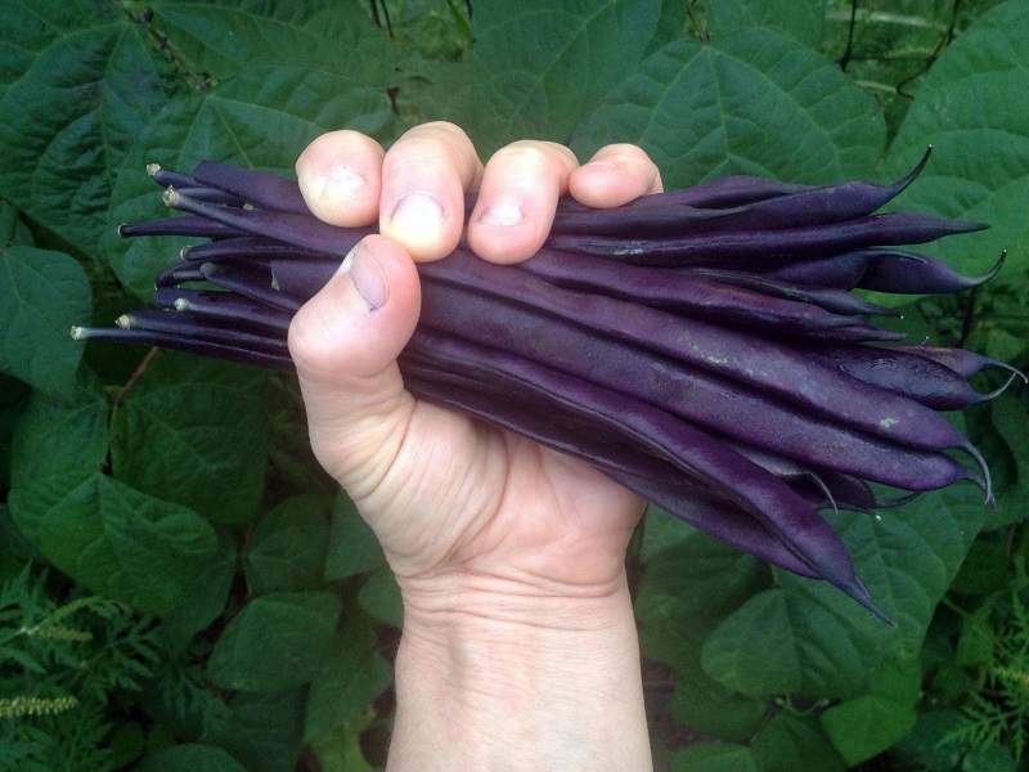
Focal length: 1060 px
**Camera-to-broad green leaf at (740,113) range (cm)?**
30.1 cm

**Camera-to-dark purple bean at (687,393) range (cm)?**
25.8 cm

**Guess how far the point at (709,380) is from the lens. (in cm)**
25.8 cm

